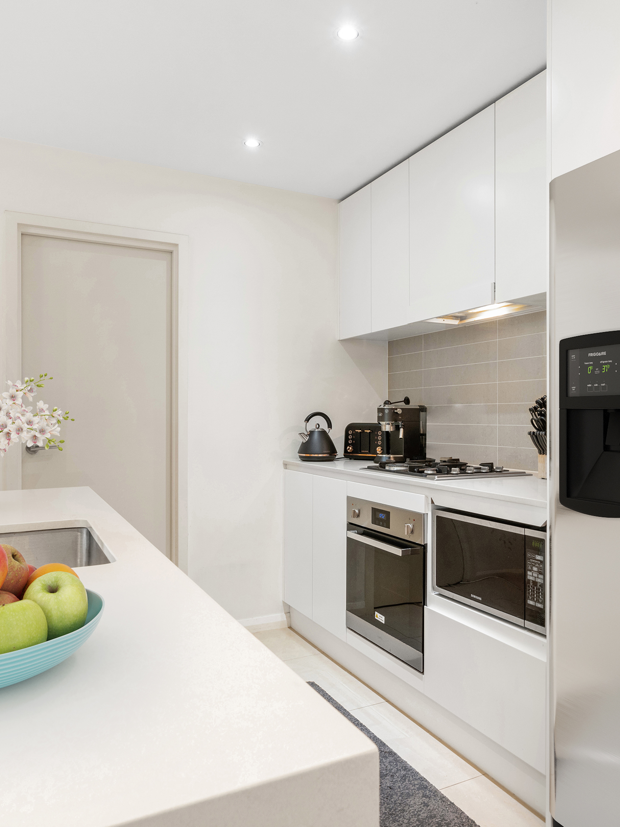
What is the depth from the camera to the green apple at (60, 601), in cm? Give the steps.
Edge pixels: (42, 575), (76, 629)
Real size across the line of sight ≈ 7.1 cm
Size in pixels = √((76 − 42)² + (629 − 575)²) = 64 px
Focal length ≈ 590 px
Distance from the camera = focal length × real size ÷ size in pixels = 590 × 7.1 ÷ 64 = 65.5 cm
